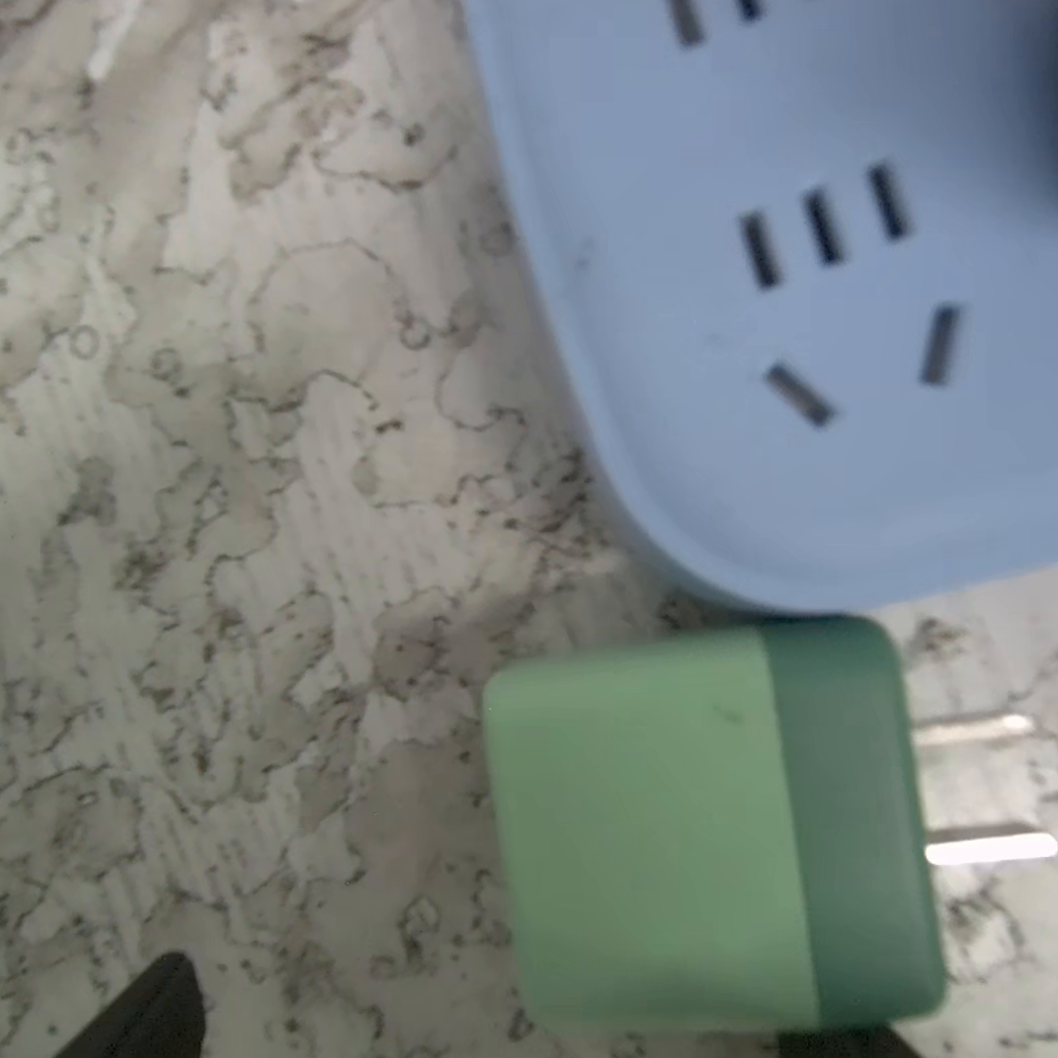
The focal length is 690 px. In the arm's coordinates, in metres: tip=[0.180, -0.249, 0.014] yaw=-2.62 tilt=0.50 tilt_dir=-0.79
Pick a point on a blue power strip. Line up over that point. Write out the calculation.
Blue power strip: at (959, 451)
Spot straight below the gripper: (479, 964)
Offset right in the image: about 0.059 m
Offset up in the image: about 0.066 m
Image right, in the arm's axes = (cos(yaw), sin(yaw)) = (cos(-2.62), sin(-2.62)) = (-0.867, -0.498)
Image up, in the arm's axes = (-sin(yaw), cos(yaw)) = (0.498, -0.867)
Move = offset right * image right + offset up * image up = 0.059 * (-0.867, -0.498) + 0.066 * (0.498, -0.867) = (-0.018, -0.087) m
Goal = tip + move = (0.180, -0.249) + (-0.018, -0.087) = (0.162, -0.336) m
Length of the move = sqrt((-0.018)^2 + (-0.087)^2) = 0.089 m
Already lined up (within 0.02 m)? 0.089 >= 0.02, so no
